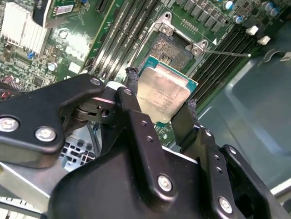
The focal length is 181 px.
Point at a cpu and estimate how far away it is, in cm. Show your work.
Location: (163, 94)
Opposite edges: (138, 75), (181, 106)
Apparent span = sqrt((181 - 138)**2 + (106 - 75)**2) = 53 px
Actual span ~ 4.4 cm
Distance = focal length * actual span / apparent span = 181 * 4.4 / 53 = 15.0 cm
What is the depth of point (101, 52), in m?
0.221
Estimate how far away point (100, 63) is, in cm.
22.8
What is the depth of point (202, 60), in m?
0.231
